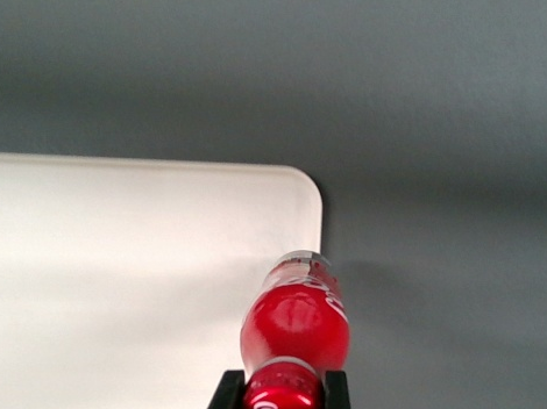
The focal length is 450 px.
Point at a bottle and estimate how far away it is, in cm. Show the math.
Location: (295, 335)
Edges: (242, 357), (346, 357)
Span in the image = 346 − 242 = 104 px
Real span ≈ 4.7 cm
Distance from the camera = focal length × real span / span in the image = 450 × 4.7 / 104 = 20.3 cm
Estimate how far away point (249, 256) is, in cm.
40.8
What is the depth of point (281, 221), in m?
0.41
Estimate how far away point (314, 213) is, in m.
0.40
